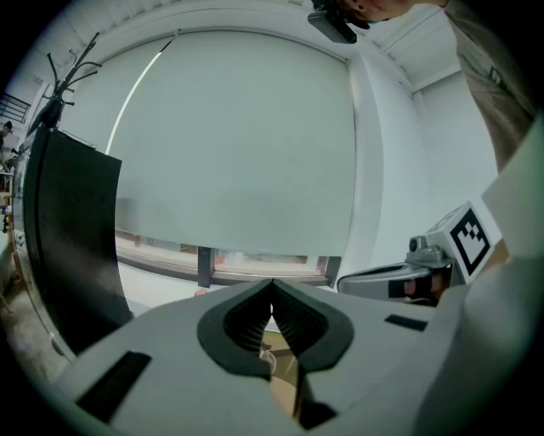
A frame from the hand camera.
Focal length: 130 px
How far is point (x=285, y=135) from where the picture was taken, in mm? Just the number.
670
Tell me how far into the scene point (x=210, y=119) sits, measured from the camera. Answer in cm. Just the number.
57.6
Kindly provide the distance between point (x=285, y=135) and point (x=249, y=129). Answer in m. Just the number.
0.207
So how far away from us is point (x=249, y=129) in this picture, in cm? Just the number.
62.7
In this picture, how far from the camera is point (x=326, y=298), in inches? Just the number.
2.6
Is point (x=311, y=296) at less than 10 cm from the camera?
yes
